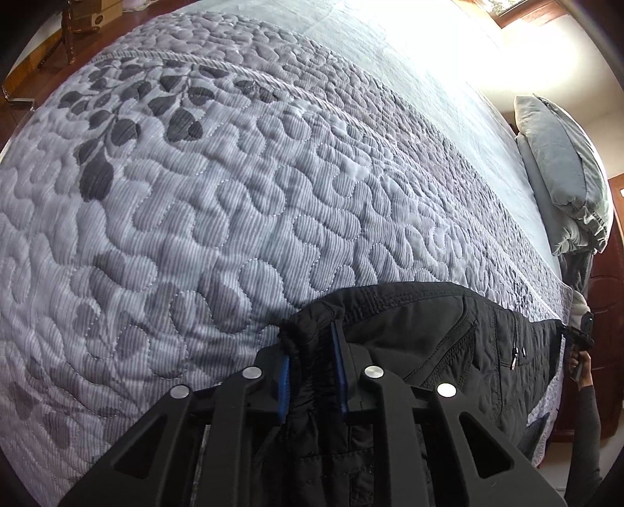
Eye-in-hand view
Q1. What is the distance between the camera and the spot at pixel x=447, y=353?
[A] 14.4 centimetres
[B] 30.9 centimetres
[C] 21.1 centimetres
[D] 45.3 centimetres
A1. [A]

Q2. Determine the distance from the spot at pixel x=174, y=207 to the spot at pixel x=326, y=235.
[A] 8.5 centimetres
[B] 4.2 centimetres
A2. [A]

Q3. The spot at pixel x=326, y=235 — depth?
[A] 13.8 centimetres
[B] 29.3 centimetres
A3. [A]

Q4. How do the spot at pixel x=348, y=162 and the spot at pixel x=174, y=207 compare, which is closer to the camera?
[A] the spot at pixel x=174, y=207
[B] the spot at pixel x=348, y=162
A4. [A]

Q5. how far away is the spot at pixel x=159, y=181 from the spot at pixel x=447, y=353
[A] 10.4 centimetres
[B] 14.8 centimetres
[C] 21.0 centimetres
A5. [C]

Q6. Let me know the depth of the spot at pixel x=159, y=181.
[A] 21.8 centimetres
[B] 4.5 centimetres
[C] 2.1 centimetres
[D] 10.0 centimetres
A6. [D]

